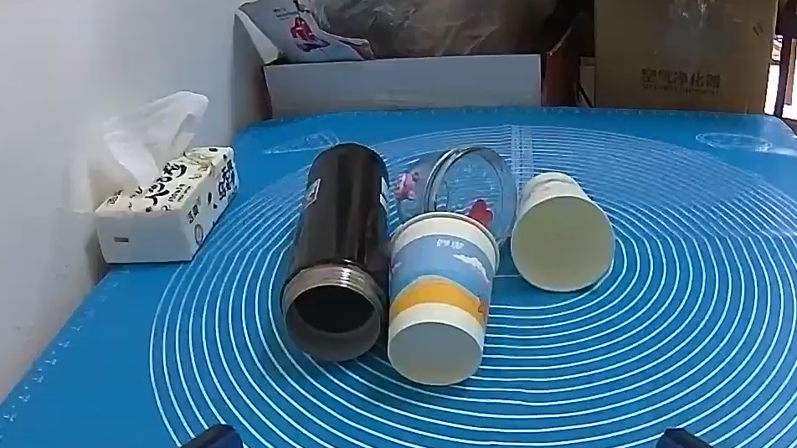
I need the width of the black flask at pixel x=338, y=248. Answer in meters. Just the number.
0.057
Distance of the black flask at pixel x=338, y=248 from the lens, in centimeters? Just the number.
36.2
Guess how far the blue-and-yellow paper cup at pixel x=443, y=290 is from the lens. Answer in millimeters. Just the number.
331
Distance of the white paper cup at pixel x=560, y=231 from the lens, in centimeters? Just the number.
39.2
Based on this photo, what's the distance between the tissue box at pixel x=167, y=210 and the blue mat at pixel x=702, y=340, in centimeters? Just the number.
39.6
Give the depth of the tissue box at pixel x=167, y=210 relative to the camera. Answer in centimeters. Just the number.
44.9
